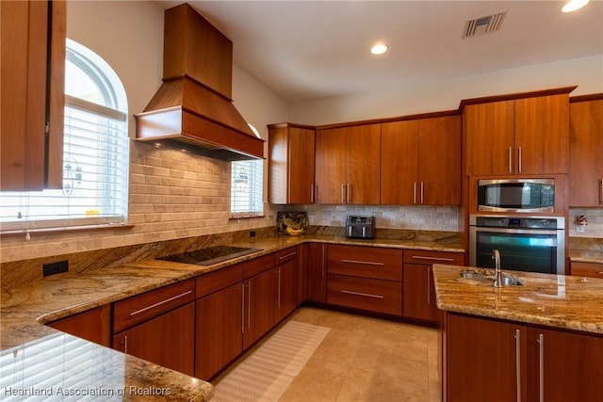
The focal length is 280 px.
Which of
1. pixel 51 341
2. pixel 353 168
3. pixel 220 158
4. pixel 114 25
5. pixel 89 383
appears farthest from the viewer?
pixel 353 168

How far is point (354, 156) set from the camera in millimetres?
3723

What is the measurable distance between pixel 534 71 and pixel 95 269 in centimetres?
455

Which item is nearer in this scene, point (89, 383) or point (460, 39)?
point (89, 383)

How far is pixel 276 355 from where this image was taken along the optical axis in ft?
8.21

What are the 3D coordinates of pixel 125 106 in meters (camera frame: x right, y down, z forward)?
(-1.26, -0.68, 2.02)

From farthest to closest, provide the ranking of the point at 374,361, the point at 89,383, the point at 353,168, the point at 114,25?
the point at 353,168 > the point at 374,361 > the point at 114,25 > the point at 89,383

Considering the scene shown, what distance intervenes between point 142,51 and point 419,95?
125 inches

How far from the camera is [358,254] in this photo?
3365mm

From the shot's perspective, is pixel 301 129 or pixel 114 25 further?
pixel 301 129

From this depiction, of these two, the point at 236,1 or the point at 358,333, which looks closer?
the point at 236,1

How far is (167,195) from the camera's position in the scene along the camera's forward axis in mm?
2318

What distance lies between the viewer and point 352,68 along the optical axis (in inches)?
127

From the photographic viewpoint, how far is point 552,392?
1.23 metres

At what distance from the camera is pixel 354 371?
2295mm

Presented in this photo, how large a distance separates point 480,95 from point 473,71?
30cm

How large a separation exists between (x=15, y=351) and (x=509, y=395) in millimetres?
1918

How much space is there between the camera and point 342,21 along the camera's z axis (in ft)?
7.80

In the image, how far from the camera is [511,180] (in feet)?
8.92

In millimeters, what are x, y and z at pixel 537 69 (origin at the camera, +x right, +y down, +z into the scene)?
(2628, -1469, 3133)

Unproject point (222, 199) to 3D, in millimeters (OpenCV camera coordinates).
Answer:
(-836, -20, 2988)

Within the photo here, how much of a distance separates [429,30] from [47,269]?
3329 mm

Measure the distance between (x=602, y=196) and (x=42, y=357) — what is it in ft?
13.3
